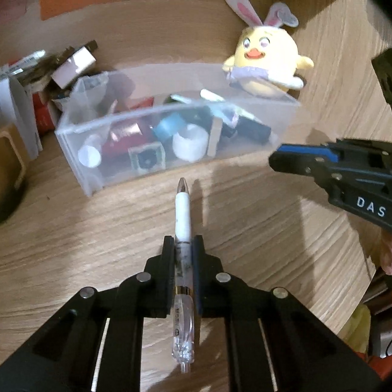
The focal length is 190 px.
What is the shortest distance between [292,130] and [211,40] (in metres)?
0.278

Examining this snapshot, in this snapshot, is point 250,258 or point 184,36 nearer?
point 250,258

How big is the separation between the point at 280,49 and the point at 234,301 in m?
0.413

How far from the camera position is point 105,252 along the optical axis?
132 millimetres

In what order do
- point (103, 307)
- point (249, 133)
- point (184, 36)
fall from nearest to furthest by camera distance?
1. point (103, 307)
2. point (249, 133)
3. point (184, 36)

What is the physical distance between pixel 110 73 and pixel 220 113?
0.179 m

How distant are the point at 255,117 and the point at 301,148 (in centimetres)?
6.2

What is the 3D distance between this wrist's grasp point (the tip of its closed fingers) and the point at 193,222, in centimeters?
3.0

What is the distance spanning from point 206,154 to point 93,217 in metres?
0.132

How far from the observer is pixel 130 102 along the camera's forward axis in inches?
9.88

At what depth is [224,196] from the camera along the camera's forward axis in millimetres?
178

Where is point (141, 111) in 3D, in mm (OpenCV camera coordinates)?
(-40, -63, 124)

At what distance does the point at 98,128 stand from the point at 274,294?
0.148 m

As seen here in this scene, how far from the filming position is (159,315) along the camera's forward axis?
0.062 meters

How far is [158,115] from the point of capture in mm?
132

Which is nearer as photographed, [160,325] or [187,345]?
[187,345]

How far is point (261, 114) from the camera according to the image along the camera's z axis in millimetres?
175

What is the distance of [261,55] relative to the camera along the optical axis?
0.896 ft

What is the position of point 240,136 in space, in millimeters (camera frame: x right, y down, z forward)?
(50, -66, 194)

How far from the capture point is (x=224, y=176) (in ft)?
0.641

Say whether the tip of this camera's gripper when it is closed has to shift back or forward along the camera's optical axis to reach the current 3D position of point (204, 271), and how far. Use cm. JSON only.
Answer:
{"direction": "back", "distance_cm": 4.7}

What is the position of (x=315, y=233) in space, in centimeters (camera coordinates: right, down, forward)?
(12.3, 3.8, 16.0)

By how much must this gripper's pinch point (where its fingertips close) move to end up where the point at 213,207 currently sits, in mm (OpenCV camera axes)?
(25, -24, 39)

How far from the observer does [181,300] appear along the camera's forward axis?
0.318 feet

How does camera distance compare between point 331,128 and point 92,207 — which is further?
point 331,128

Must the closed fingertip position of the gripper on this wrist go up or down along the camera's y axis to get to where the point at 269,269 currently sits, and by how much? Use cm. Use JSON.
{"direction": "down", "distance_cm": 2.6}

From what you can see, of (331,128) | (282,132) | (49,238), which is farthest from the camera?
(331,128)
